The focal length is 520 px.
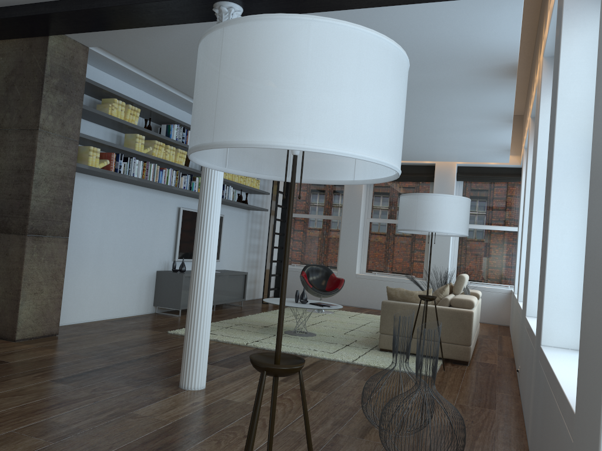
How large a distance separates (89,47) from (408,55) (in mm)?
3282

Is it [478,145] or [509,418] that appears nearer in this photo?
[509,418]

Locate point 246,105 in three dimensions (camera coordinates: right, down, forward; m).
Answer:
(-0.15, -0.33, 1.42)

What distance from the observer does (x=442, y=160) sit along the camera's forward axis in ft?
32.3

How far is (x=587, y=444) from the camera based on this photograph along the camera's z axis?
1327mm

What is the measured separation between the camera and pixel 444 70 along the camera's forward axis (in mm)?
5209

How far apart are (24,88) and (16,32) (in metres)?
0.51

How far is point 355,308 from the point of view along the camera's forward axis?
34.5ft

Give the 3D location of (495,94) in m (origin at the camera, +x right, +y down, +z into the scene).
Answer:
(2.16, -1.46, 5.81)

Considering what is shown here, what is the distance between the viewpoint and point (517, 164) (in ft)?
31.9

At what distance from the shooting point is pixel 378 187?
11.0 meters

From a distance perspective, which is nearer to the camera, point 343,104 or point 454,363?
point 343,104

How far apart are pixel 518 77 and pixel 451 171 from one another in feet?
8.52

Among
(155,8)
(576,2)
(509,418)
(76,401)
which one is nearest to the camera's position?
(576,2)

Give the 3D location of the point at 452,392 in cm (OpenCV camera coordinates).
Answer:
(128, 141, 439)

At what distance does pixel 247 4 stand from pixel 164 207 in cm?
415

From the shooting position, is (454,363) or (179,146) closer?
(454,363)

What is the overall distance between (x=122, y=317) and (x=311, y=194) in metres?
5.70

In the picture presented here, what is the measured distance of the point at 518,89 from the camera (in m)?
8.39

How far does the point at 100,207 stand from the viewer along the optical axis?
6.32 m

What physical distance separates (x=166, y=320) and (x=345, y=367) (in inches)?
113

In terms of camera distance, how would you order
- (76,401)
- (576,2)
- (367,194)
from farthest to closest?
(367,194) → (76,401) → (576,2)

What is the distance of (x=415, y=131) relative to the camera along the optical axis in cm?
784
